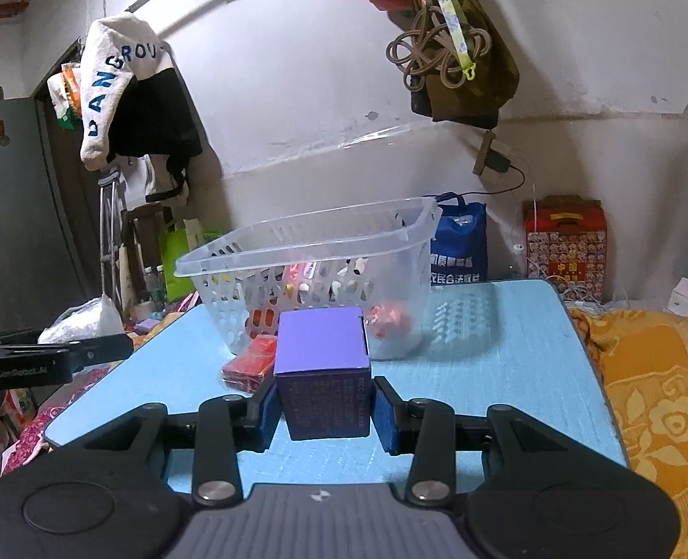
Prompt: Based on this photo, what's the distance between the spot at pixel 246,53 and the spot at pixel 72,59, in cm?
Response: 105.7 centimetres

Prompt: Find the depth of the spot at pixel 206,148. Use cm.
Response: 128.1 centimetres

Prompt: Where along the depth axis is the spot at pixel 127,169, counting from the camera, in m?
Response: 1.489 metres

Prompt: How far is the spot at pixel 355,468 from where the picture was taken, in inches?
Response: 8.9 inches

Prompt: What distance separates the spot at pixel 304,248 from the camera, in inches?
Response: 12.0 inches

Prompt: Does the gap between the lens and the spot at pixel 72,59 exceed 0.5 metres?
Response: yes

